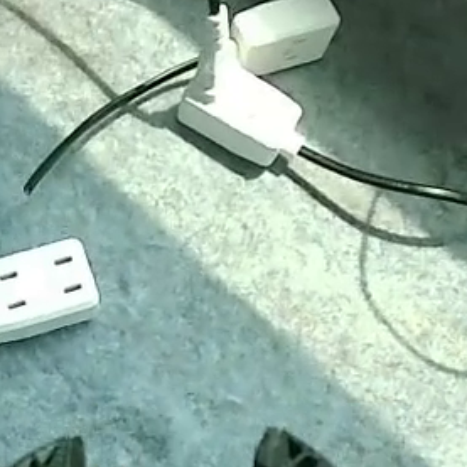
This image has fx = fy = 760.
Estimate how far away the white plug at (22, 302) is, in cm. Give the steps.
Real size ~ 3.2 cm
Edges: (9, 255), (33, 336)
Size in the image = sqrt((33 - 9)**2 + (336 - 255)**2) = 84 px
Distance from the camera = focal length * real size / size in the image = 760 * 3.2 / 84 = 29.0 cm
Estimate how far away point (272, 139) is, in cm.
33.9
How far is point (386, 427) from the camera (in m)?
0.32
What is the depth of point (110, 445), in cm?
29.6
